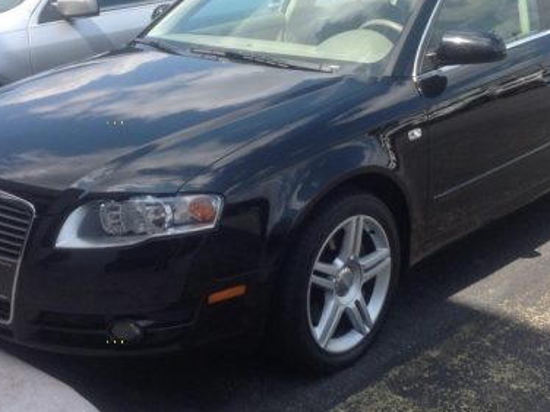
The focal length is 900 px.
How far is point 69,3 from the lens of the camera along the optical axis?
5.51m

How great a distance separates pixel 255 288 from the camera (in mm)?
3149

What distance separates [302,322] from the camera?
3300 mm

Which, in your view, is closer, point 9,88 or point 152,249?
point 152,249

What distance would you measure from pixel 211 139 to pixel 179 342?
739 mm

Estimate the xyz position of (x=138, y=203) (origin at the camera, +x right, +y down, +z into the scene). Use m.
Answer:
(-0.46, -0.01, 3.04)

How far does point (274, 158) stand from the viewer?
323cm

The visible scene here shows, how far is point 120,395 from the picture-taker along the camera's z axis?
3.42m

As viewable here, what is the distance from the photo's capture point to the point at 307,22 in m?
4.30

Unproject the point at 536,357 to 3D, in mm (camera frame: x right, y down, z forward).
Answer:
(1056, 612, 3657)

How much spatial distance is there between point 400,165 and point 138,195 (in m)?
1.15

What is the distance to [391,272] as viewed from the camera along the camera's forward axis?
3754 millimetres

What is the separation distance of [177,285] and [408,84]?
1.41 metres

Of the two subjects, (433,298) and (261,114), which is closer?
(261,114)

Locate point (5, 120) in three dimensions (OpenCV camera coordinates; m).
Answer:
(-1.09, -0.35, 3.65)

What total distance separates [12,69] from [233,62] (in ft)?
6.70

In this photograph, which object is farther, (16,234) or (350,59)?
(350,59)

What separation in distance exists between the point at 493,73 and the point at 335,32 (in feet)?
2.48

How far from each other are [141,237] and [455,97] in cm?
165

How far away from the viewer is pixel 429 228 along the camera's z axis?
12.9ft

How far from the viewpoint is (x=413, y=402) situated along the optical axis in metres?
3.34
